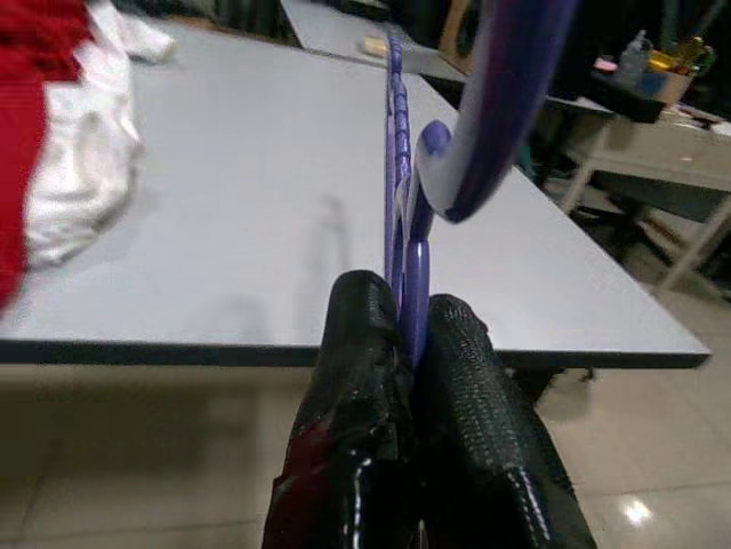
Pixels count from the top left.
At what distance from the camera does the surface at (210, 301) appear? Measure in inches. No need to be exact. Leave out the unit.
10
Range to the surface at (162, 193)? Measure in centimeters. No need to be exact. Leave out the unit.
32
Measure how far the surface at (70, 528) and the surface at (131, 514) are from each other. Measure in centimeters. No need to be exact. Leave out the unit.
9
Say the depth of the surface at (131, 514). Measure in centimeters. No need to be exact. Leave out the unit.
82
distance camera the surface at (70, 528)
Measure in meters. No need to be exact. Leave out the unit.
0.79
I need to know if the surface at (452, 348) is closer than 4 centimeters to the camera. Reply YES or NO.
NO
